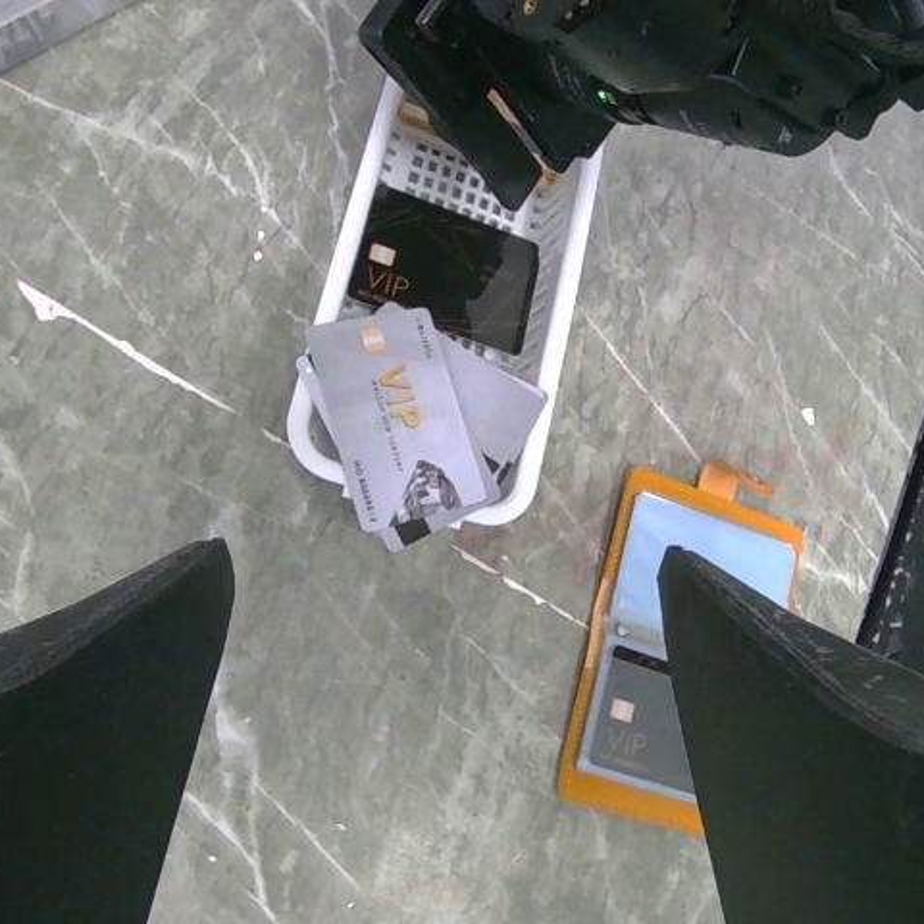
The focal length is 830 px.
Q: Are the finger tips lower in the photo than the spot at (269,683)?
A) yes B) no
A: B
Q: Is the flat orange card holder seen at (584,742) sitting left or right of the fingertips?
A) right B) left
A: A
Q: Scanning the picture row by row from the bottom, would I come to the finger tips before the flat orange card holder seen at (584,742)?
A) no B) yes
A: A
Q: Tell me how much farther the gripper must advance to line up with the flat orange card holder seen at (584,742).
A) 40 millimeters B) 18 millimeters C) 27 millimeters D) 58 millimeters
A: D
